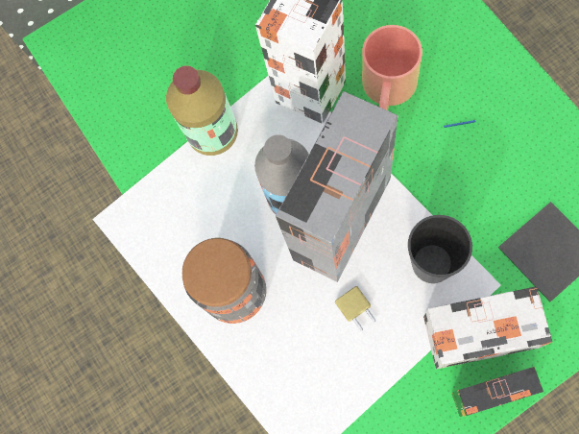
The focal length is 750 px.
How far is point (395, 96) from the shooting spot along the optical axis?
964 mm

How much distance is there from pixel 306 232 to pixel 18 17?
0.562 meters

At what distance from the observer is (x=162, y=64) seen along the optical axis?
3.408ft

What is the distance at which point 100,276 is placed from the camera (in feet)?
5.957

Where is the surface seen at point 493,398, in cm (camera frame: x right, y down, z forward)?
(22.4, 20.0, 81.6)

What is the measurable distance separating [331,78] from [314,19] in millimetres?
129

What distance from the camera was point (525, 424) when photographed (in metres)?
1.633

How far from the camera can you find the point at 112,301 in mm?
1795

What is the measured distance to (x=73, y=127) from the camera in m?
1.931

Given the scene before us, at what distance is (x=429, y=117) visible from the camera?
0.982m

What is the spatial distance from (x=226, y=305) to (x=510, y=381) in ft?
1.066

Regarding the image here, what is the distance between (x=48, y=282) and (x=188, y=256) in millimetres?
1112

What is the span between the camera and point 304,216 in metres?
0.742

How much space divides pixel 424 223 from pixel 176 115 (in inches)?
12.55

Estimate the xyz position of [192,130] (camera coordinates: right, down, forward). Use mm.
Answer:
(-118, -106, 909)

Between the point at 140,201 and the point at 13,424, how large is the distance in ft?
3.291

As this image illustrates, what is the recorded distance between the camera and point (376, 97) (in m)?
0.979

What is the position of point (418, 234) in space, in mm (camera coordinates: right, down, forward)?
(151, 21, 871)
